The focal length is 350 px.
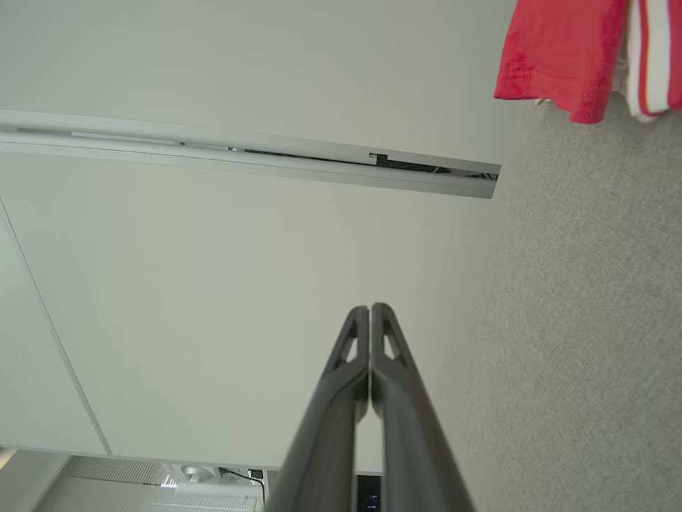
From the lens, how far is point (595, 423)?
17.7 cm

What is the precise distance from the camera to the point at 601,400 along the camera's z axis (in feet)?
0.57

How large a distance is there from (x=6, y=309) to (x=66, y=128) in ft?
1.47

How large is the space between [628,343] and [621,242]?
0.05m

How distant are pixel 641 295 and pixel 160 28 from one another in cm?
68.9

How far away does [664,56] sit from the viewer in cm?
12.5

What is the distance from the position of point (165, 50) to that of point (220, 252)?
355 mm

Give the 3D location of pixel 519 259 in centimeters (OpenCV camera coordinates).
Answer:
(15.2, 0.3, 28.7)

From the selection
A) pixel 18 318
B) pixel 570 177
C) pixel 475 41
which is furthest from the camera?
pixel 18 318

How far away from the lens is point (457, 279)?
0.75 metres

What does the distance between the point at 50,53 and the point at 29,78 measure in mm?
59

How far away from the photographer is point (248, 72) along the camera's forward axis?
0.58m

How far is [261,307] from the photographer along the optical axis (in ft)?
2.55

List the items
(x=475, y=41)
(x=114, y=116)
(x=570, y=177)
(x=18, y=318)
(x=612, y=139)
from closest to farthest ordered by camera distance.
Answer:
(x=612, y=139) → (x=570, y=177) → (x=475, y=41) → (x=114, y=116) → (x=18, y=318)

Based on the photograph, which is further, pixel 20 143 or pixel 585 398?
pixel 20 143

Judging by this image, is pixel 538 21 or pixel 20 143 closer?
pixel 538 21

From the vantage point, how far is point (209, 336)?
823mm

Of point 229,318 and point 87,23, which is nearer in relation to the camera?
point 87,23

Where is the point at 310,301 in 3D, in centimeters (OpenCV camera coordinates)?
(-6.4, 9.9, 76.8)

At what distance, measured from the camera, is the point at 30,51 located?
0.57 m

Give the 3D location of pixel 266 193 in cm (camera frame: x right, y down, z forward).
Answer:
(-13.5, -11.5, 65.7)

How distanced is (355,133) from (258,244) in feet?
0.93

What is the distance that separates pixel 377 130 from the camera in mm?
613
